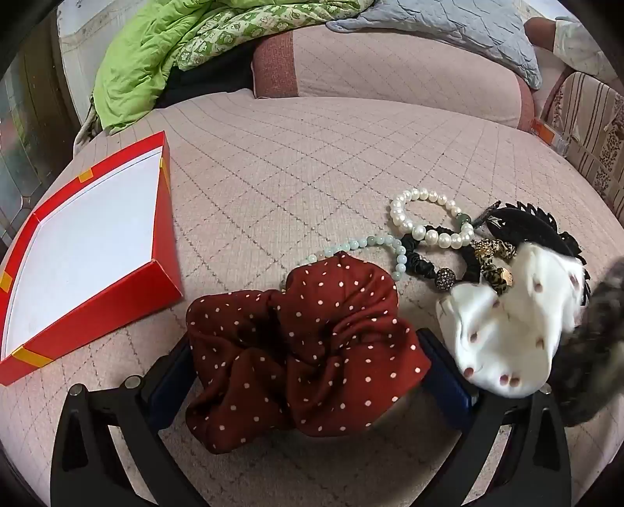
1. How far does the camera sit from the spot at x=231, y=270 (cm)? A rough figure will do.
The spot at x=231, y=270 sits about 14 cm away.
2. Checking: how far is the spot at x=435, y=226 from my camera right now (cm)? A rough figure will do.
It's about 16 cm away.
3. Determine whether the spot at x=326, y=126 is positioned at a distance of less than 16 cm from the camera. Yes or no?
No.
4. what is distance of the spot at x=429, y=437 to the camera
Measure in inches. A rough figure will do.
Its depth is about 3 in.
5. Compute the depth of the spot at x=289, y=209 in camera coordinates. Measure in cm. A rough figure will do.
Approximately 17 cm.
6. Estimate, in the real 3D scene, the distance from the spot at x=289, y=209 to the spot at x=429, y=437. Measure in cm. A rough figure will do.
16 cm or so.
